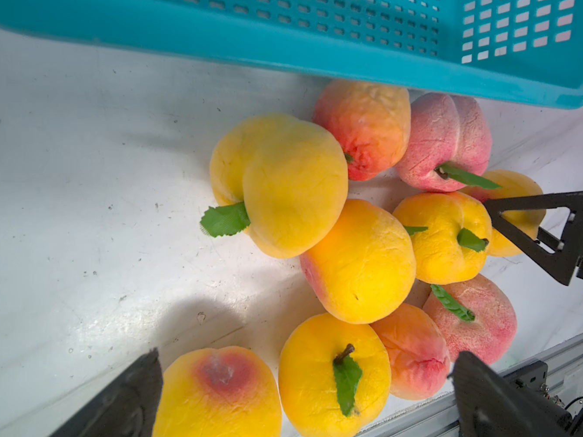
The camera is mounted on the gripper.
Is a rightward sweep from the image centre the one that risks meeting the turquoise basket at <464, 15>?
yes
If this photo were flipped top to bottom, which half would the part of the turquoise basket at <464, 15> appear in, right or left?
right
